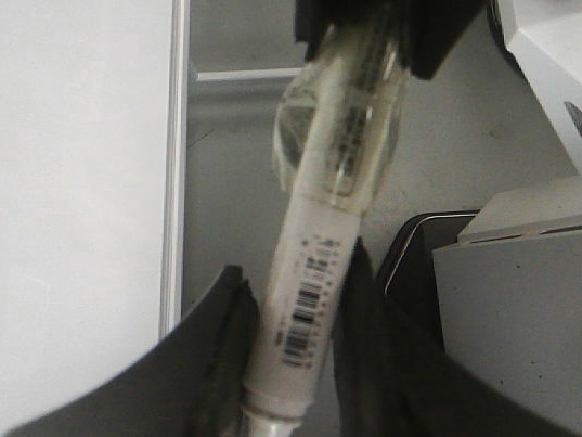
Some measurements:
What is the depth value of pixel (x=563, y=326) in millimetres?
556 mm
What is the depth value of pixel (x=147, y=409) in millimetres?
65 mm
What is the depth value of pixel (x=31, y=42) in millimetres?
313 mm
What is the depth value of pixel (x=559, y=115) in millimetres?
375 mm
What is the depth value of pixel (x=293, y=51) in millimetres?
1193 mm
What is the depth value of pixel (x=516, y=226) in millimetres?
750 mm
